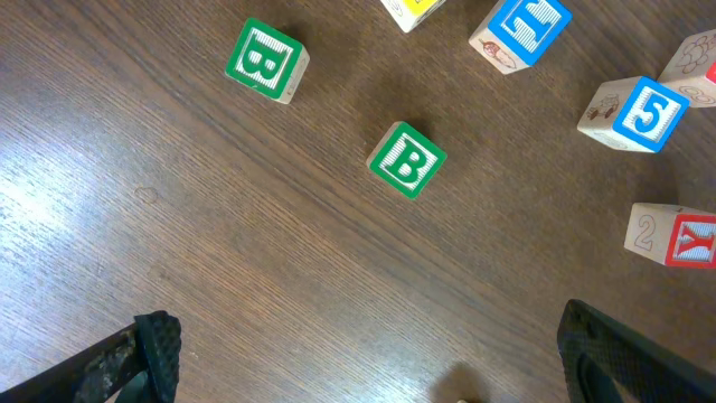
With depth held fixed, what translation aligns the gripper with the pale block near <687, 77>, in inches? right by 6.8 inches / up by 1.9 inches
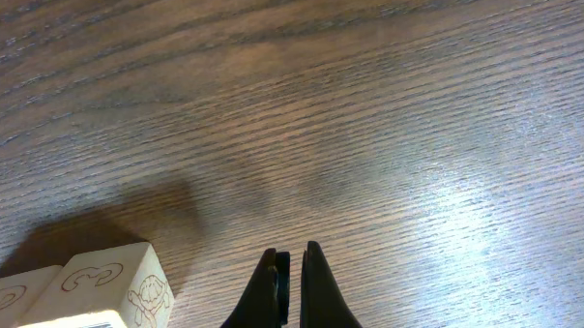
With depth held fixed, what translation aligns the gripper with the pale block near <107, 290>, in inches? left by 2.0 inches / down by 0.2 inches
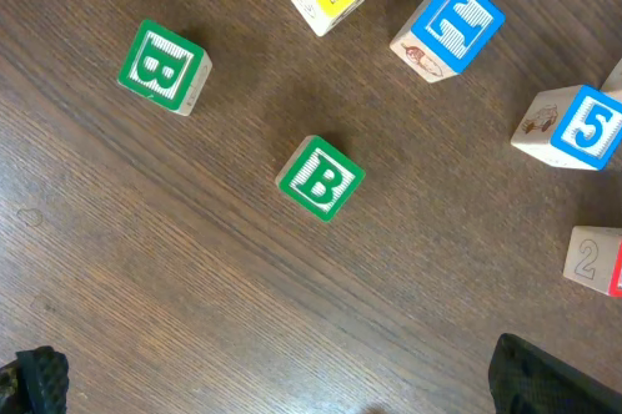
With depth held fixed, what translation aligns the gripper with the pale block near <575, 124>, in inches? right by 5.6 inches / up by 1.3 inches
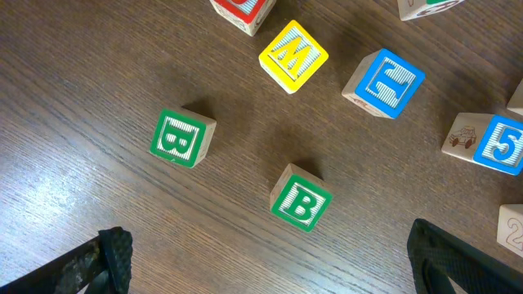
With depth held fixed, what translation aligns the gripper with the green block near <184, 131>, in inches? left by 1.9 inches / up by 0.3 inches
